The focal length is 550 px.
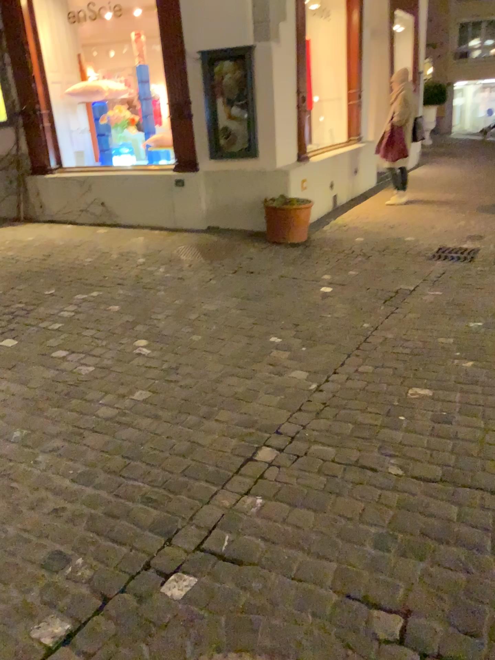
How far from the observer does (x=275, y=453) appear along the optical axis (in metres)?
2.26

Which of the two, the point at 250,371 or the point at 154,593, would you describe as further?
the point at 250,371

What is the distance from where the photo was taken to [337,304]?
3.87 metres

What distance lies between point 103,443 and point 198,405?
19.7 inches

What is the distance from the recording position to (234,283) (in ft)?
14.2

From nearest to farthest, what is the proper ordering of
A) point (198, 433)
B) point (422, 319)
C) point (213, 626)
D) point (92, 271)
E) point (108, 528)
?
point (213, 626) → point (108, 528) → point (198, 433) → point (422, 319) → point (92, 271)

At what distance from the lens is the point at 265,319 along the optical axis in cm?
365

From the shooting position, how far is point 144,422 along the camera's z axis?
250cm

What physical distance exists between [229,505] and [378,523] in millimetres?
524

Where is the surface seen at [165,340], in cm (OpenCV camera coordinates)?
(-50, 11, 335)

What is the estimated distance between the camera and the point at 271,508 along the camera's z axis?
1941 mm

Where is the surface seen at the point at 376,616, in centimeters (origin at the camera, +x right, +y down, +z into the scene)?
(35, 80, 149)

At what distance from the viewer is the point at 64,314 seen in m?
3.80

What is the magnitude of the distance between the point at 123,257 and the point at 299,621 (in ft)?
13.0

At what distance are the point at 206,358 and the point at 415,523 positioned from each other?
1.60m

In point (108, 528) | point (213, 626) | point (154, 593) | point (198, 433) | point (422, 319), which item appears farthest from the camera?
point (422, 319)

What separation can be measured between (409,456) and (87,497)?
1.25 metres

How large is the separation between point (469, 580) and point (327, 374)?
1428mm

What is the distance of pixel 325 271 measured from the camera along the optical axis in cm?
458

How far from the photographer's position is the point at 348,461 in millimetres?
2174

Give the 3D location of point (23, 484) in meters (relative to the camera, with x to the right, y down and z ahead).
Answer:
(-0.86, 0.62, 2.10)

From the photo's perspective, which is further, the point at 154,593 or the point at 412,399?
the point at 412,399

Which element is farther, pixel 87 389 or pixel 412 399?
pixel 87 389
